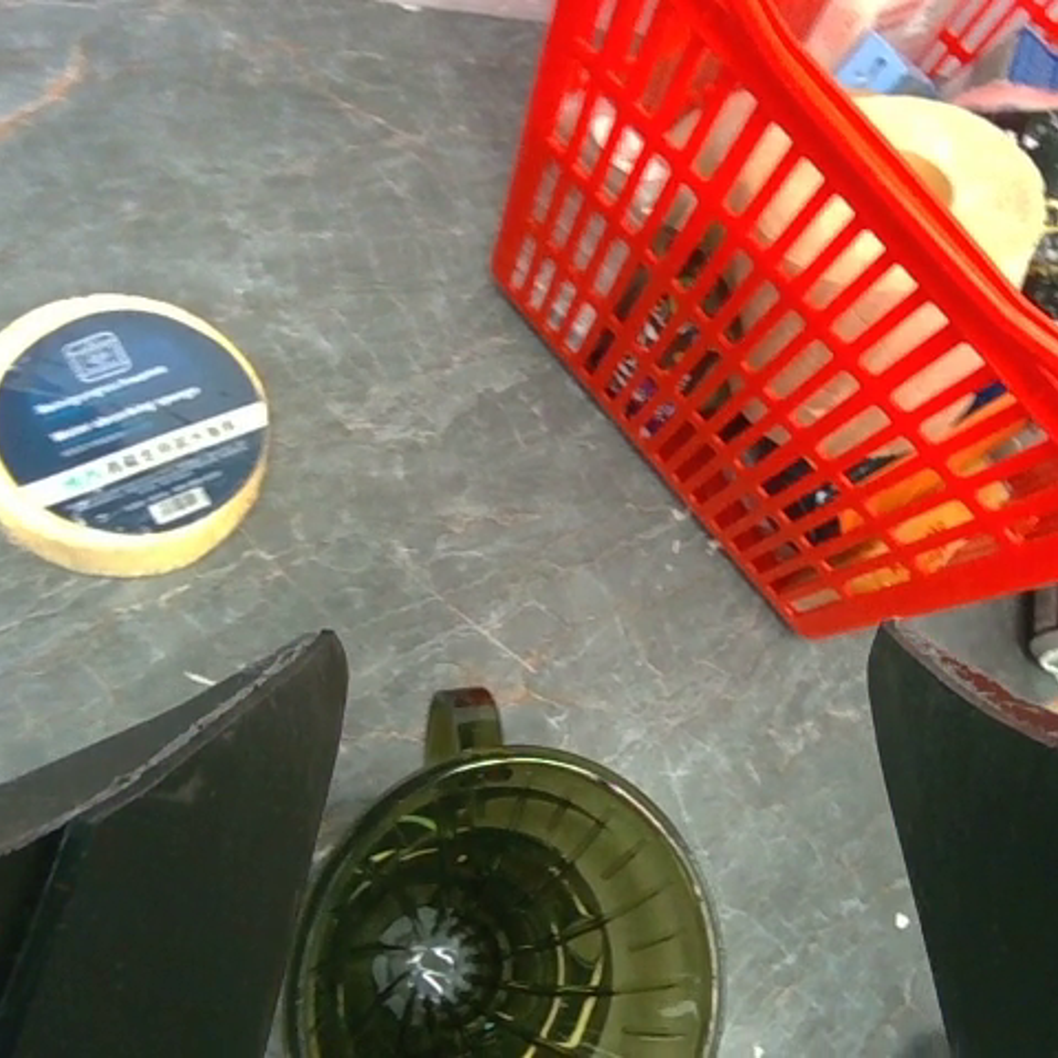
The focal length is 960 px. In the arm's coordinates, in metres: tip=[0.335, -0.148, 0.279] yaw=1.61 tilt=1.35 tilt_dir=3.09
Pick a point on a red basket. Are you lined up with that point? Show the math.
Red basket: at (893, 508)
Where the gripper would land if lowered vertically: (458, 775)
Error right in the picture ~ 0.180 m
Error up in the picture ~ 0.128 m
Picture right, in the arm's axes = (cos(yaw), sin(yaw)) = (cos(1.61), sin(1.61)) = (-0.039, 0.999)
Picture up, in the arm's axes = (-sin(yaw), cos(yaw)) = (-0.999, -0.039)
Move = error right * picture right + error up * picture up = 0.180 * (-0.039, 0.999) + 0.128 * (-0.999, -0.039) = (-0.135, 0.175) m
New position = tip + move = (0.335, -0.148) + (-0.135, 0.175) = (0.200, 0.027) m
Distance to move = sqrt((-0.135)**2 + 0.175**2) = 0.221 m
Lined up (within 0.02 m)? 0.221 >= 0.02, so no
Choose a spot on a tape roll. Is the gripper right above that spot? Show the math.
Tape roll: at (113, 397)
Where the gripper would land if lowered vertically: (458, 775)
Error right in the picture ~ -0.117 m
Error up in the picture ~ 0.155 m
Picture right, in the arm's axes = (cos(yaw), sin(yaw)) = (cos(1.61), sin(1.61)) = (-0.039, 0.999)
Picture up, in the arm's axes = (-sin(yaw), cos(yaw)) = (-0.999, -0.039)
Move = error right * picture right + error up * picture up = -0.117 * (-0.039, 0.999) + 0.155 * (-0.999, -0.039) = (-0.150, -0.123) m
New position = tip + move = (0.335, -0.148) + (-0.150, -0.123) = (0.185, -0.271) m
Distance to move = sqrt((-0.150)**2 + (-0.123)**2) = 0.194 m
Lined up (within 0.02 m)? 0.194 >= 0.02, so no
